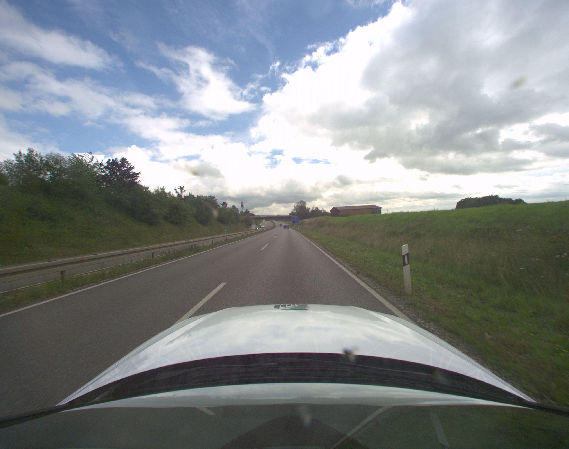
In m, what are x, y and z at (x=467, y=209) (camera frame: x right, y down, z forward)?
(10.00, -0.77, 11.90)

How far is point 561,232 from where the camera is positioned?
5.18 meters

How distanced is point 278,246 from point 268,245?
124 cm

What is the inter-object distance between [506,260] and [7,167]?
4970cm

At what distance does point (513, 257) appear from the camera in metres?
5.69

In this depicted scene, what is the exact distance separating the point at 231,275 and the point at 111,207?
3575cm

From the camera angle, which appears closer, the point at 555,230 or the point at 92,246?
the point at 555,230

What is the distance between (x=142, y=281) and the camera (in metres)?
6.23

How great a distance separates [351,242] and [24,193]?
112ft

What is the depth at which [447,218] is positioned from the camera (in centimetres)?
1141

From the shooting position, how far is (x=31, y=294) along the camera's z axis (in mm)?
5267

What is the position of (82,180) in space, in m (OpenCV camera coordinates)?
(-28.96, -5.89, 29.88)

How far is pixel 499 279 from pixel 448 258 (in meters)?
2.24

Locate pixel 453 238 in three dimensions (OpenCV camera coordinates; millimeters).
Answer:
(6888, 642, 8876)

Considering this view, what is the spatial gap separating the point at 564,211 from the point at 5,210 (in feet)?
117

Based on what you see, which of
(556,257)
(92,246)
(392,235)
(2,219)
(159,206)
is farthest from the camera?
(159,206)

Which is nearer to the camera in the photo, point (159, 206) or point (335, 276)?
point (335, 276)

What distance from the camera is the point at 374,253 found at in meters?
11.7

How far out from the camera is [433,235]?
10671 mm

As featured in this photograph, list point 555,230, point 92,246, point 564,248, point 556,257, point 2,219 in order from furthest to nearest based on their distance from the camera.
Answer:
point 92,246 > point 2,219 > point 555,230 > point 564,248 > point 556,257

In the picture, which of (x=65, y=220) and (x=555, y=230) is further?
(x=65, y=220)

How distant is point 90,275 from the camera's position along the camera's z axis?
22.9 feet

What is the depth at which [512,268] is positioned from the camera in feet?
18.2
